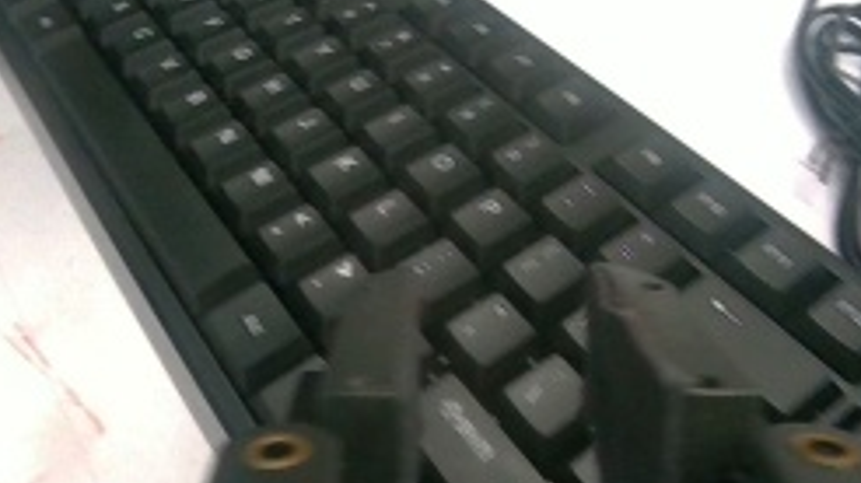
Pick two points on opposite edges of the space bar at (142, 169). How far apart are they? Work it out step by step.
True span ≈ 1.6 cm
Edge pixels: (112, 190), (167, 153)
Apparent span = √((167 - 112)² + (190 - 153)²) = 66 px
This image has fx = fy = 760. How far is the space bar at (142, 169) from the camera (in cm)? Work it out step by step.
Distance from the camera = focal length · true span / apparent span = 760 · 1.6 / 66 = 18.4 cm
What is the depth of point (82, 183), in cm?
19.6
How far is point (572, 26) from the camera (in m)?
0.253
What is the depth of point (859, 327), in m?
0.151
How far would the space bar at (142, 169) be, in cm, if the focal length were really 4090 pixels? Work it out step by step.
Distance from the camera = focal length · true span / apparent span = 4090 · 1.6 / 66 = 99.2 cm
